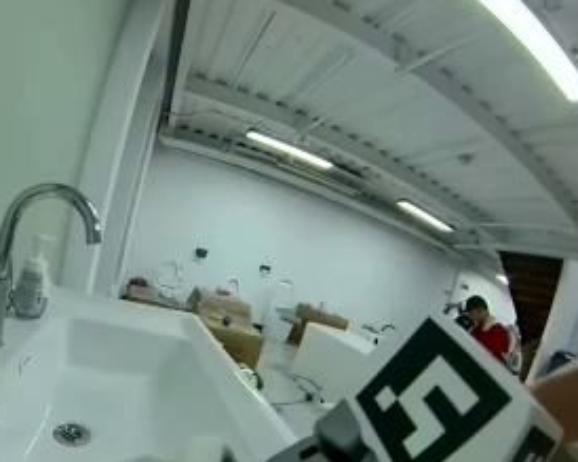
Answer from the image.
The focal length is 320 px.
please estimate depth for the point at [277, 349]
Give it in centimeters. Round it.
Roughly 444 cm.
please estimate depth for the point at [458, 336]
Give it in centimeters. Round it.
Roughly 12 cm.
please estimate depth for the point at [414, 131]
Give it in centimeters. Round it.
Roughly 384 cm.
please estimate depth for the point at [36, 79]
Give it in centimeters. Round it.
Roughly 75 cm.
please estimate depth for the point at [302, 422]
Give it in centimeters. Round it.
Roughly 223 cm.
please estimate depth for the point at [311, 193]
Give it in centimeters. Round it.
Roughly 546 cm.
